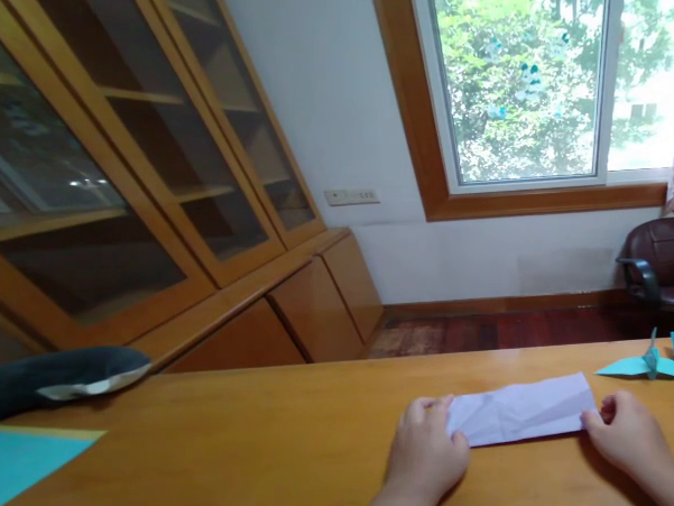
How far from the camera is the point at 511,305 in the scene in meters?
1.739

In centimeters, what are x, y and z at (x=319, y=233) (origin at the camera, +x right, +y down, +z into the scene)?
(-6.4, -11.6, 185.6)

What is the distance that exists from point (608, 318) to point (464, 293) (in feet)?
2.709

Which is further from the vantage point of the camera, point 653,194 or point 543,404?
point 653,194

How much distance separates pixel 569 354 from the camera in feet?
1.564

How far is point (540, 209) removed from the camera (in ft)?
5.021

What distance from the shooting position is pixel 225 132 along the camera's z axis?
4.774 ft

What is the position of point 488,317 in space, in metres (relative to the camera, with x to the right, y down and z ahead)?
(0.763, 0.447, 1.777)

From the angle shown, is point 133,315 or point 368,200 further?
point 368,200

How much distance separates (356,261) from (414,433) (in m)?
1.527

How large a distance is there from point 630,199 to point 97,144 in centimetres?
175.6

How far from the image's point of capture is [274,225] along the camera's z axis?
1.630 meters

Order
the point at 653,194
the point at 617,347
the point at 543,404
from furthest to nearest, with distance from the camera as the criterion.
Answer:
the point at 653,194
the point at 617,347
the point at 543,404

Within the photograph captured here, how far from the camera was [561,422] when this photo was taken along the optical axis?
0.334 meters

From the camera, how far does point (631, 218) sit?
1.391m

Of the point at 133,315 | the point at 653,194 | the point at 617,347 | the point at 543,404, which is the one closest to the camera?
the point at 543,404

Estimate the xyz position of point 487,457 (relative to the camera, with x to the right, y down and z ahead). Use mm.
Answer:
(157, 322, 351)

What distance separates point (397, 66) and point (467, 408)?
1.643m

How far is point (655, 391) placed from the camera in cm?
33.8

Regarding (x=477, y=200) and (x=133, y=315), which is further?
(x=477, y=200)

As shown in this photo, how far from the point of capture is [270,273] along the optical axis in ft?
4.425

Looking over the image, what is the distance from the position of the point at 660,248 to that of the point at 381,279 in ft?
4.763

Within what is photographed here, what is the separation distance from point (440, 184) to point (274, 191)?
0.677 metres
